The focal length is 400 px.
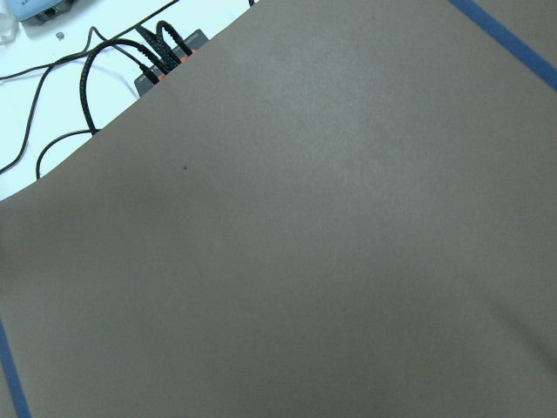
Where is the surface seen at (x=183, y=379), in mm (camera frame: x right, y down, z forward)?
(-60, 106, 249)

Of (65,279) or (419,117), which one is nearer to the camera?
(419,117)

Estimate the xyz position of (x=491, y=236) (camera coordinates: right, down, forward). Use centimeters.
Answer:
(11.7, 1.6, 22.3)

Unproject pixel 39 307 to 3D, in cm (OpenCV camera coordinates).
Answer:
(-17.5, 7.3, 29.3)

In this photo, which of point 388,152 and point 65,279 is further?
point 65,279

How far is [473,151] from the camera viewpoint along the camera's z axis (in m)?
0.237

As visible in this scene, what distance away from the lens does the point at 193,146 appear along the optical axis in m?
0.293

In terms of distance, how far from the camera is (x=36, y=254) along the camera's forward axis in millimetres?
306

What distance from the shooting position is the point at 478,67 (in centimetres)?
25.0

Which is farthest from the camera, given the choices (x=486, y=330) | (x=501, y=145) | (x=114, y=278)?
(x=114, y=278)

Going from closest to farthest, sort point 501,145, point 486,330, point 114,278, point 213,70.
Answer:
point 486,330
point 501,145
point 114,278
point 213,70

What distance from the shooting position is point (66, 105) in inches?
19.21

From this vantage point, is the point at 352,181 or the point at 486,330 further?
the point at 352,181

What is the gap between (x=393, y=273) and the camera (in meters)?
0.231

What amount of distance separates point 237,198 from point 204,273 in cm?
5.4

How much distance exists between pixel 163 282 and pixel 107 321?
0.048m

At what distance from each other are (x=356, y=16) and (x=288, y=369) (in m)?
0.240

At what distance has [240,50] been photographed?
305 millimetres

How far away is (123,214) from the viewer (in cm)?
29.5

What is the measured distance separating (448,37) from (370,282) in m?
0.167

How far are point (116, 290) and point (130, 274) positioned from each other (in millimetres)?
15

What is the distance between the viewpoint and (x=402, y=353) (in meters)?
0.219

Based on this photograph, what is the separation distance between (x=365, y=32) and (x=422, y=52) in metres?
0.043
